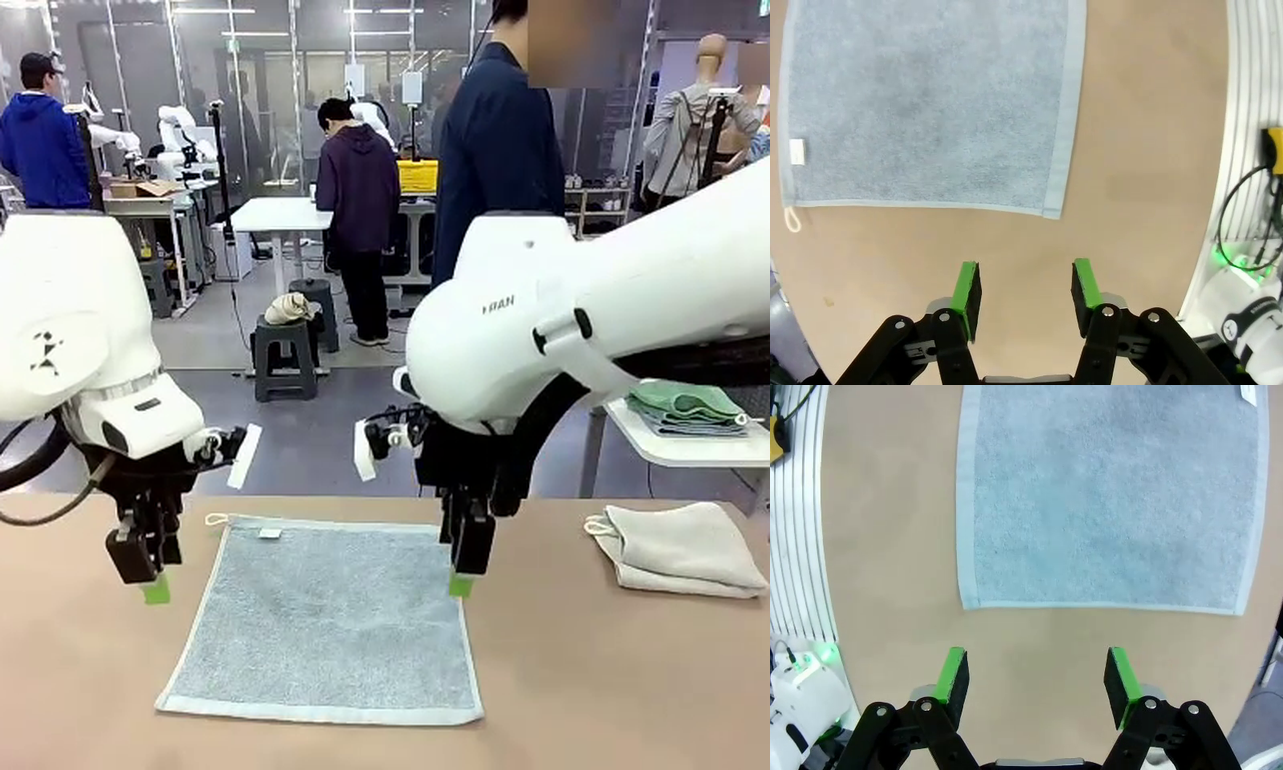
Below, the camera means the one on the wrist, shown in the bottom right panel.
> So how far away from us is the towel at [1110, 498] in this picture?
26.2 cm
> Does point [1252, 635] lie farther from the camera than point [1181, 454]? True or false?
true
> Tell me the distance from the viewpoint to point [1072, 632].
30.4 cm
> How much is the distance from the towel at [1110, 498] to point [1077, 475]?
3.8 cm
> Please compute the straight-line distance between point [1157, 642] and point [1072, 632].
10.3 cm
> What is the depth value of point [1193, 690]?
33.1 cm
